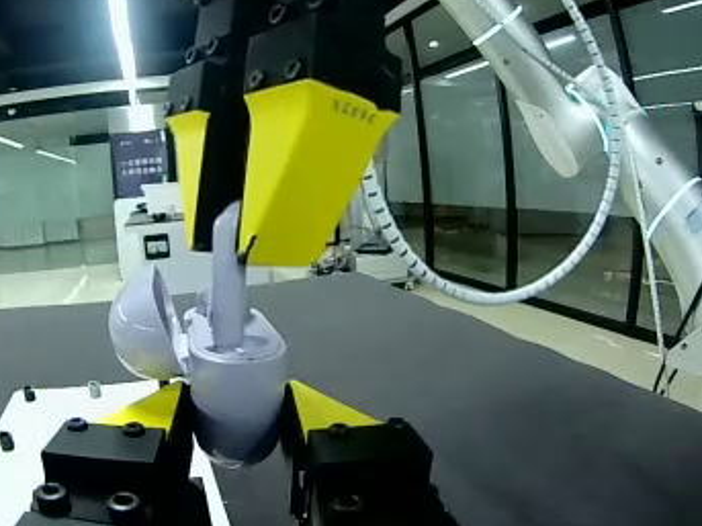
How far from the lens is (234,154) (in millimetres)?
110

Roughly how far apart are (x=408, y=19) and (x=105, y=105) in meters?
3.252

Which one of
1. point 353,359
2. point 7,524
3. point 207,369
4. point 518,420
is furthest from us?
point 353,359

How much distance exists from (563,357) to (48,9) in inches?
148.25

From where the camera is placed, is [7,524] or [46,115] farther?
[46,115]

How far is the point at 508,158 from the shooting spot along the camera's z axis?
266.3cm

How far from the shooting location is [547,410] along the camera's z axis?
0.285 m

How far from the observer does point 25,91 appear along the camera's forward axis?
10.710ft

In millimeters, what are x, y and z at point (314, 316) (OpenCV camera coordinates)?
(-46, 68, 546)

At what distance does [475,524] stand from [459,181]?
3136 millimetres

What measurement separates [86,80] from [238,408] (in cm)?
473.7

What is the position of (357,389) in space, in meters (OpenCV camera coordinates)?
(0.008, 0.104, 0.347)

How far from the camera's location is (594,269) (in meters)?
2.190

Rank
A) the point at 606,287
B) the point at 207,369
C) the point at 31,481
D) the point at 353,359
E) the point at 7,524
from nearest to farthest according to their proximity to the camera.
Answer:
the point at 207,369 < the point at 7,524 < the point at 31,481 < the point at 353,359 < the point at 606,287

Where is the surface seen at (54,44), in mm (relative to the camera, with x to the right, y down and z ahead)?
(-2588, -1984, 2828)

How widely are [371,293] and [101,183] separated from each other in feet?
14.073

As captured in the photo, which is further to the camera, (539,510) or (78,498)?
(539,510)

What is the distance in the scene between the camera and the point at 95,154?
12.687 ft

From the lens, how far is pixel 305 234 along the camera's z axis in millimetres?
92

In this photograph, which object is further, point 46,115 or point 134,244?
point 46,115

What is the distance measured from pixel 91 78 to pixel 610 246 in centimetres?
472.6

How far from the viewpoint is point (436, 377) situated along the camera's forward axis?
360 millimetres

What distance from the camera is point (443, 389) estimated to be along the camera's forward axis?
337 mm
